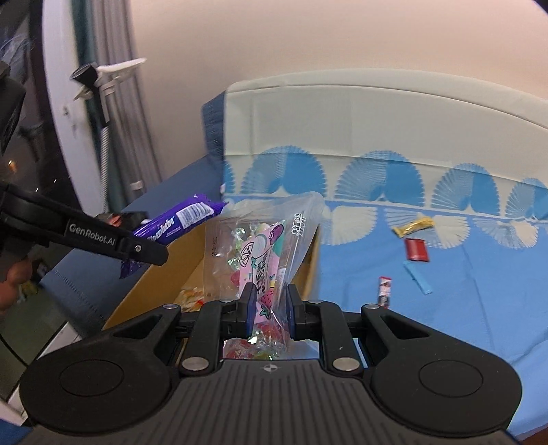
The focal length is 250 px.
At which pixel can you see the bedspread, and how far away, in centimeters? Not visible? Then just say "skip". (462, 308), 39.0 centimeters
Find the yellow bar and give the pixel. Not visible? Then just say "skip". (413, 227)
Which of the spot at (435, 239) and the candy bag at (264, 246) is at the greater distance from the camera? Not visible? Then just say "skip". The spot at (435, 239)
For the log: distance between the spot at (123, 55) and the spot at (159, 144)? 49.9 centimeters
